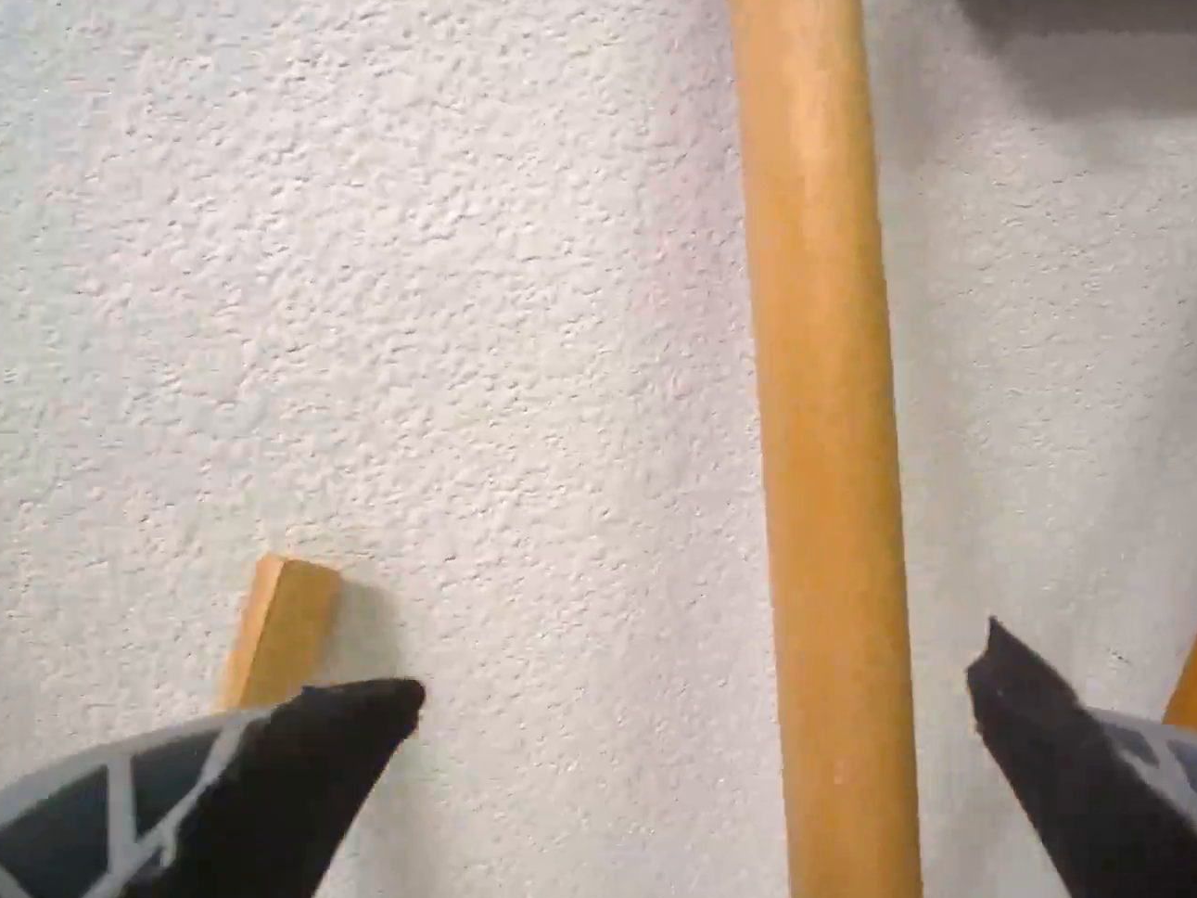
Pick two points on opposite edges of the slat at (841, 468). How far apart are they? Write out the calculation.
Real span ~ 2.9 cm
Opposite edges: (762, 474), (898, 465)
Span in pixels = sqrt((898 - 762)**2 + (474 - 465)**2) = 136 px
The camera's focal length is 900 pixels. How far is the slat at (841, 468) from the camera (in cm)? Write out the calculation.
Distance from the camera = focal length * real span / span in pixels = 900 * 2.9 / 136 = 19.2 cm
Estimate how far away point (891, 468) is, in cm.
19.5
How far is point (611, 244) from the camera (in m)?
0.265
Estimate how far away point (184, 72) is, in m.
0.230
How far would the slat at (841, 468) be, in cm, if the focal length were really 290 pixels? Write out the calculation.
Distance from the camera = focal length * real span / span in pixels = 290 * 2.9 / 136 = 6.2 cm
